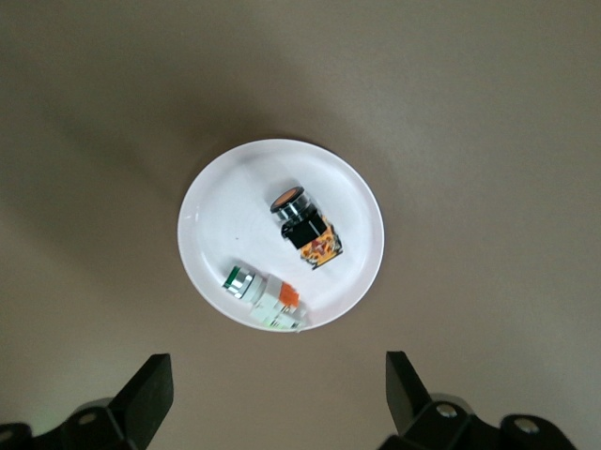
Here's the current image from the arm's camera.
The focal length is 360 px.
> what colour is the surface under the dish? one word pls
Beige
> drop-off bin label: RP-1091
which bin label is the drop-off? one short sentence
The drop-off bin label is RP-1091.
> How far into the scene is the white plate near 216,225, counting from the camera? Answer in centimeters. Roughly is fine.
Approximately 34 centimeters.
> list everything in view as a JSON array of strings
["white plate", "bottle with black collar and orange patterned label", "white bottle with green and orange parts", "black gripper parts"]
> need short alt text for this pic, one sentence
Two small grinder-style bottles lie on a round white plate, with black gripper parts at the bottom edge.
